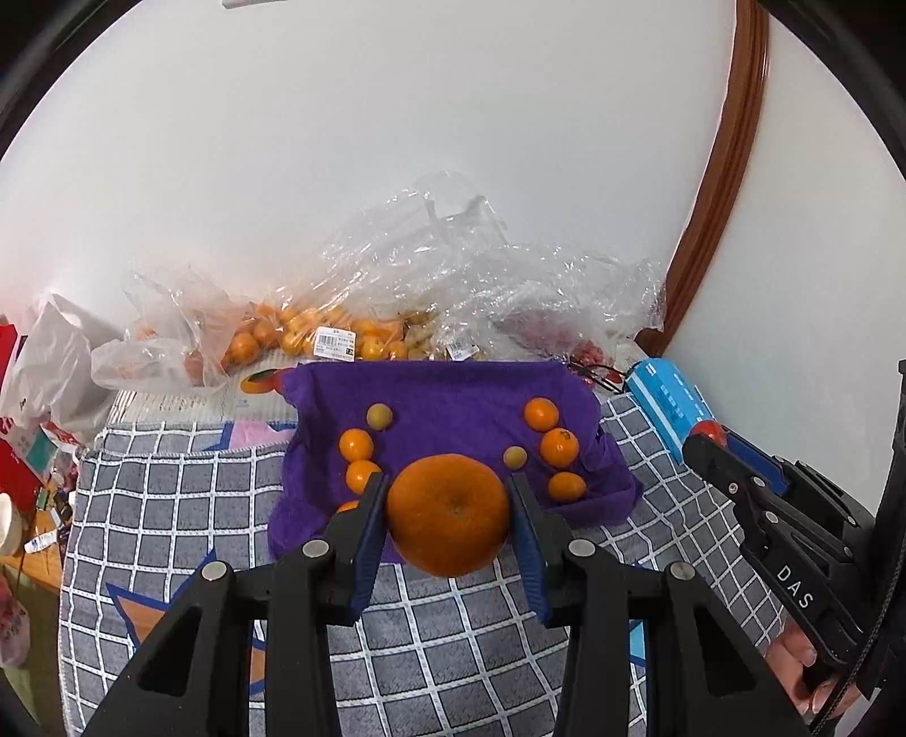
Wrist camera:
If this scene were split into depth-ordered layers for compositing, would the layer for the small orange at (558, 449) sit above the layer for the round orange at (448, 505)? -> no
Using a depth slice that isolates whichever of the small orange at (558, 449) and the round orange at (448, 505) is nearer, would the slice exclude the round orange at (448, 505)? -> no
